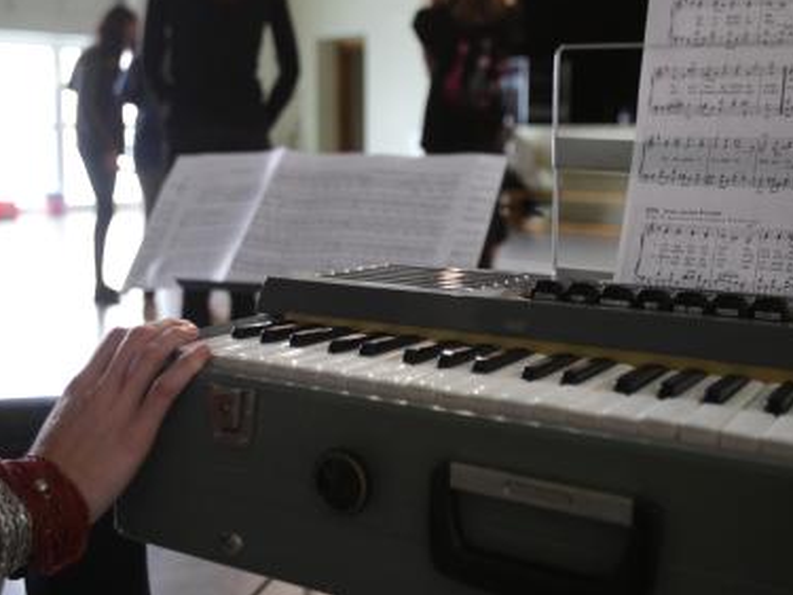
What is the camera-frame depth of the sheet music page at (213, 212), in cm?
160.5
